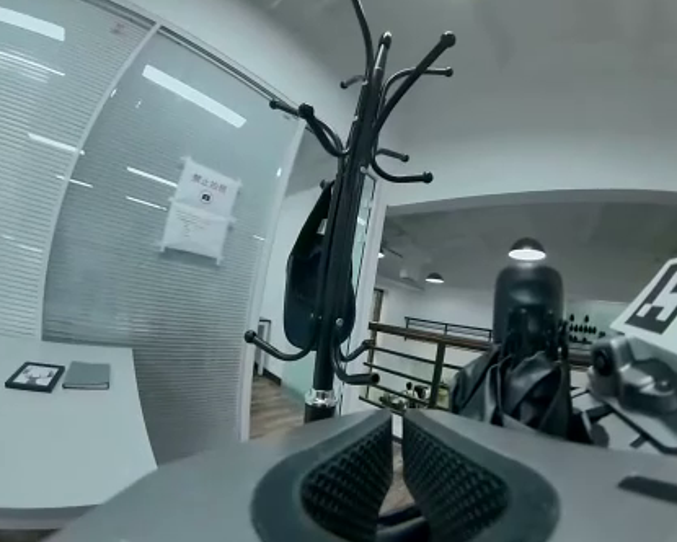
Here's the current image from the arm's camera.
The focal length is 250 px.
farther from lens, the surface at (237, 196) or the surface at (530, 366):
the surface at (237, 196)
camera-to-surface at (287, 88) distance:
1.57 m
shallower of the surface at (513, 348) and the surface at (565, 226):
the surface at (513, 348)
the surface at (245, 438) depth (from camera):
1.40 m
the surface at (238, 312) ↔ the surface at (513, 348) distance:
1.52 m
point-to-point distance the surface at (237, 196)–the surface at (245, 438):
1.49 m
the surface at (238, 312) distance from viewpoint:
1.44 m
